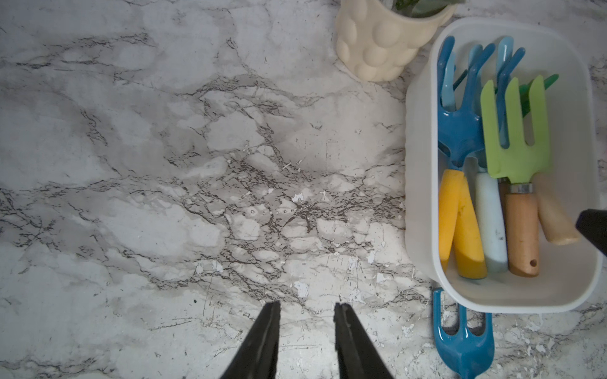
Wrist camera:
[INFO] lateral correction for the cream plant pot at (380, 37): right
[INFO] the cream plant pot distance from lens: 18.5 cm
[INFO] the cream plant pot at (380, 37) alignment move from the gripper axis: right 6.4 cm / up 11.8 cm
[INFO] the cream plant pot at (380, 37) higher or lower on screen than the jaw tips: higher
